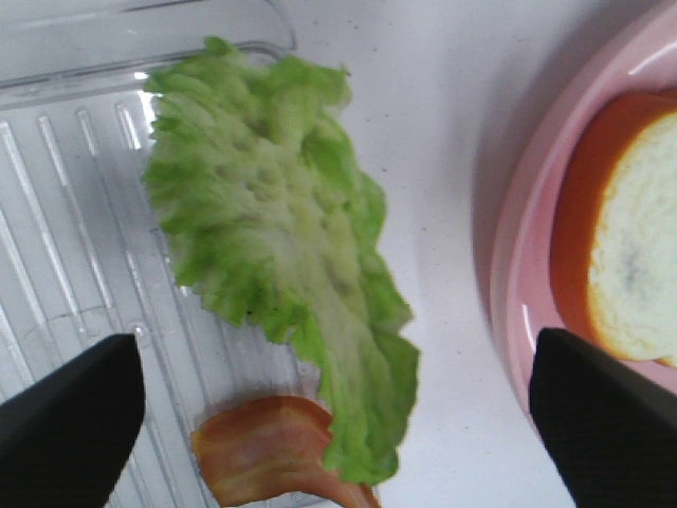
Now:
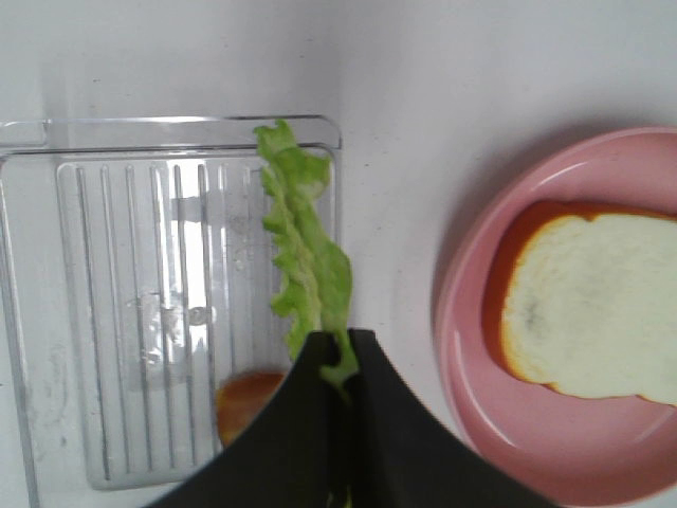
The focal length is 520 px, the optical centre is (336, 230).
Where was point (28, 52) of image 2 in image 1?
out of view
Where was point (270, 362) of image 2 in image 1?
[258, 381]
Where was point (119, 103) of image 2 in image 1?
out of view
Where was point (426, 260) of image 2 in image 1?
[462, 207]
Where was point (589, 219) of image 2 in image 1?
out of view
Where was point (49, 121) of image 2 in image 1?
out of view
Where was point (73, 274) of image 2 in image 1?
out of view
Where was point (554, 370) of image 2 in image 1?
[668, 340]
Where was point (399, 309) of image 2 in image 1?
[429, 282]
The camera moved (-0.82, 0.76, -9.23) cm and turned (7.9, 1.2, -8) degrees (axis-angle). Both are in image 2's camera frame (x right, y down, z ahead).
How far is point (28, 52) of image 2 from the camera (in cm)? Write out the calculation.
In image 1: out of view, so can't triangulate
Estimated depth ≈ 23.4 cm
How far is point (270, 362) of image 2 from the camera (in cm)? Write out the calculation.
In image 1: (258, 381)
Lens distortion: small
With the camera's turn undone = (258, 381) rotated by (-7.9, -1.2, 8) degrees = (216, 449)
Disparity in y = 449 - 362 = 87 px
Pixels from centre = 449 - 230 = 219 px
Depth = (focal length · move down - pixels from centre · move ahead) / disparity = (520 · 0.76 - 219 · (-9.23)) / 87 = (395.2 - (-2021.37)) / 87 = 2416.57 / 87 = 27.8 cm
